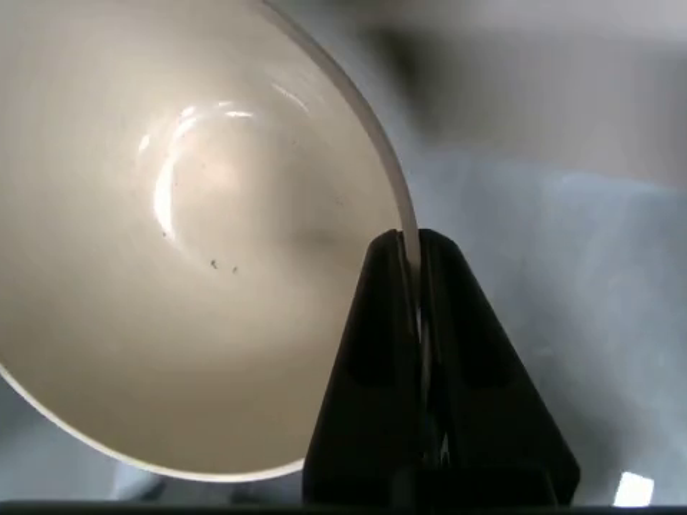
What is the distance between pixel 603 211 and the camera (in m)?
0.501

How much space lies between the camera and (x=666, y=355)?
21.03 inches

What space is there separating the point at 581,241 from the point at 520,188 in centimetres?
10.7

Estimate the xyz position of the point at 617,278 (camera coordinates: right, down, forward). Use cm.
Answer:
(33.7, 2.6, 55.0)

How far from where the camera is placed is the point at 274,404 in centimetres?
17.3

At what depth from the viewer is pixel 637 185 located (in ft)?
1.546

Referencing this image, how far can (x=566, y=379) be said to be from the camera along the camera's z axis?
0.582 m

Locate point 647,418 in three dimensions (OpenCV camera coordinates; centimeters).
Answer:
(37.3, 19.8, 54.4)

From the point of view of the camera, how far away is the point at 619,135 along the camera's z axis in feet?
1.478

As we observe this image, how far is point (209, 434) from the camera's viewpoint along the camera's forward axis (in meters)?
0.171

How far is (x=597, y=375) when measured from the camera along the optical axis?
22.31 inches

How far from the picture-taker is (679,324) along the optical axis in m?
0.527

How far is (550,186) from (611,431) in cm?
32.0

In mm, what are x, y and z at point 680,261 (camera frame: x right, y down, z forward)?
(393, 4, 515)

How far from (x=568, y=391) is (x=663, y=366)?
11.4 cm

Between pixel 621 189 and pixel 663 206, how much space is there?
0.176ft

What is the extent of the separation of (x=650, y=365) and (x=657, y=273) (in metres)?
0.113

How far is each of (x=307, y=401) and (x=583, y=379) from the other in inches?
20.69
